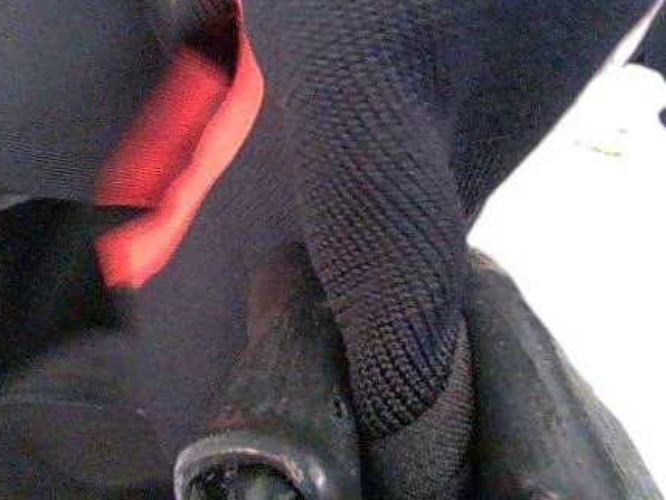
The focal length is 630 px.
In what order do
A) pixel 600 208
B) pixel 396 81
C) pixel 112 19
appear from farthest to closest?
pixel 600 208, pixel 112 19, pixel 396 81

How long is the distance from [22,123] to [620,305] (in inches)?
36.55

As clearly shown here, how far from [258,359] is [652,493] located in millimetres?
37

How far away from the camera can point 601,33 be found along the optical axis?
0.221 feet

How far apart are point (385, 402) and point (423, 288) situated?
0.039 feet

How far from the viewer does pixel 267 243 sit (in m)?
0.10

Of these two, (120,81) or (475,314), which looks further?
(120,81)

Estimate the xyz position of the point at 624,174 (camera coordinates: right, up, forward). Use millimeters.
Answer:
(460, 121, 1028)

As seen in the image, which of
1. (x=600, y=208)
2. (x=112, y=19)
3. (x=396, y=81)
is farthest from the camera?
(x=600, y=208)

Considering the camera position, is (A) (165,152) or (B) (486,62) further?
(A) (165,152)

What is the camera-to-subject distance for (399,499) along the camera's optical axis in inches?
2.51

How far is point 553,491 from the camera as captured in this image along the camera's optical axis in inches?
2.20

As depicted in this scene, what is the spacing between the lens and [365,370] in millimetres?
63

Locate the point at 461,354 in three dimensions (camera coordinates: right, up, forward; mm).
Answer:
(13, -11, 65)

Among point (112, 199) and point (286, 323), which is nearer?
point (286, 323)

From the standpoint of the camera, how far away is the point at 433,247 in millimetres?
62

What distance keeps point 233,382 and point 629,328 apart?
0.94 metres

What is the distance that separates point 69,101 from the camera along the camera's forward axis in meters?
0.12

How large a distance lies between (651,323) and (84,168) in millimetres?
940

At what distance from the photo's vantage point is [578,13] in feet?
0.21

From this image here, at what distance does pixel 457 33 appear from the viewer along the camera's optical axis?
0.06m

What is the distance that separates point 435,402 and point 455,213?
0.061ft

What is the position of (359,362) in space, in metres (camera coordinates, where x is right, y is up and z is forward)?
(0.002, -0.011, 0.063)
